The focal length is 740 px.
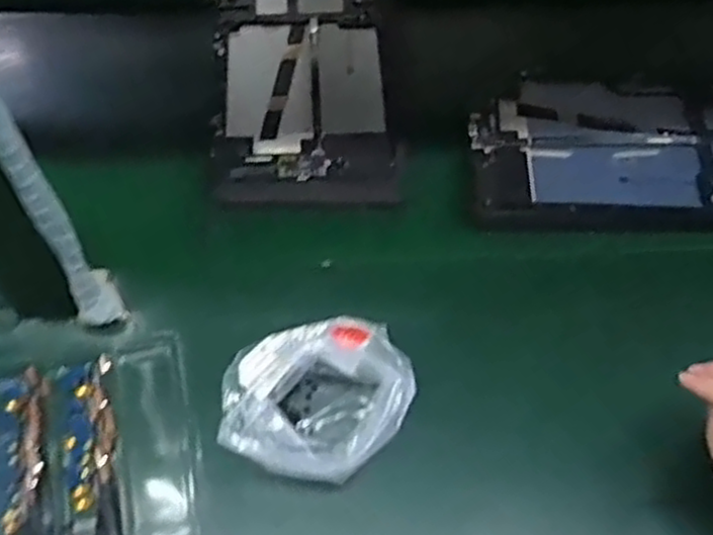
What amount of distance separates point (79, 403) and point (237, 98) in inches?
11.67

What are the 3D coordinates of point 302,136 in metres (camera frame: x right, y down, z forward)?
(-0.045, -0.105, 0.613)

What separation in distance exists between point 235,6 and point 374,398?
0.410 metres

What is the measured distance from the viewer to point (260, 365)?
1.585 ft

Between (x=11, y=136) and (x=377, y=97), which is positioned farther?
(x=377, y=97)

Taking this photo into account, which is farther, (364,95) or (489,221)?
(364,95)

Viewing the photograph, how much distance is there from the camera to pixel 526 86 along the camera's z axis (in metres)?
0.642

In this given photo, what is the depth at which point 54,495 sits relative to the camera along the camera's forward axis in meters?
0.453

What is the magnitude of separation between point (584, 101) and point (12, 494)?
20.58 inches

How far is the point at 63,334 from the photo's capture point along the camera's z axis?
0.510m

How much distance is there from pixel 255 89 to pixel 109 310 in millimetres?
241

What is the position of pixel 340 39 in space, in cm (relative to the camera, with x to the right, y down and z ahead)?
(-1.6, -19.8, 67.5)

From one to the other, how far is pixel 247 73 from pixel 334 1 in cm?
12.2

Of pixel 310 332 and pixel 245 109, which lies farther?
pixel 245 109

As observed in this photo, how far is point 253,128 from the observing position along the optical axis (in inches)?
24.54

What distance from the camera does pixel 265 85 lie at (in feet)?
2.124

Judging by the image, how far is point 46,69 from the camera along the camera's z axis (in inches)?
27.11

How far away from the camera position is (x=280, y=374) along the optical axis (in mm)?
465

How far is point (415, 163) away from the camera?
599mm

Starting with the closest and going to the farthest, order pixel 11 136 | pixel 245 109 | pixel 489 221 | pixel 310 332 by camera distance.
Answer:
pixel 11 136 < pixel 310 332 < pixel 489 221 < pixel 245 109

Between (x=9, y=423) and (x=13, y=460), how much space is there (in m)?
0.028

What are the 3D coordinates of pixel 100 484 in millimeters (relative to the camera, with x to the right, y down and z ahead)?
(-164, 140, 457)

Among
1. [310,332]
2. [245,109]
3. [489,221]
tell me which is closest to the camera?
[310,332]
